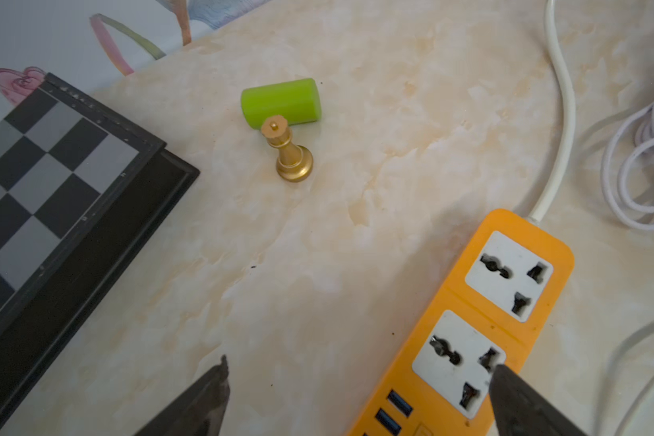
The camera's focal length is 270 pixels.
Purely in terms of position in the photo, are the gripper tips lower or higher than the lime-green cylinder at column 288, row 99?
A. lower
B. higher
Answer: A
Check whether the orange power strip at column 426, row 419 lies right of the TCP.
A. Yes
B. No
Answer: A
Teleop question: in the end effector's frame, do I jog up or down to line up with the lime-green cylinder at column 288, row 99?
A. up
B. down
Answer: A
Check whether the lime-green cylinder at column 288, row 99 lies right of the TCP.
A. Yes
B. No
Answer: B
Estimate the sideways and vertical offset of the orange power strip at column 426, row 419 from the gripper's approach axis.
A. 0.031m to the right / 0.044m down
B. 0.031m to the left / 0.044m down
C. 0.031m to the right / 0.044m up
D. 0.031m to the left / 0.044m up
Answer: A
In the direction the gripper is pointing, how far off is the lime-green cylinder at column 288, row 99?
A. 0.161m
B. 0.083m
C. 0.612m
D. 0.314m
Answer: A
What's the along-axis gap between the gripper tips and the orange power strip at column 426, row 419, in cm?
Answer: 1.3cm
